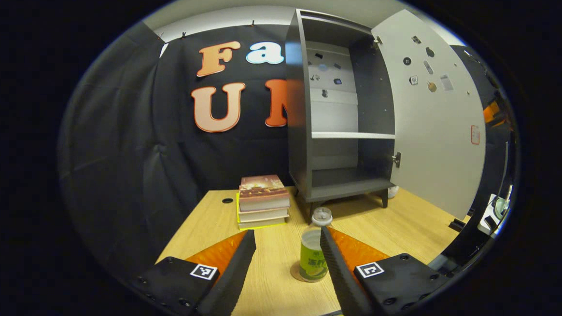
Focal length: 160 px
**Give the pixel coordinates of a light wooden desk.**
(402,227)

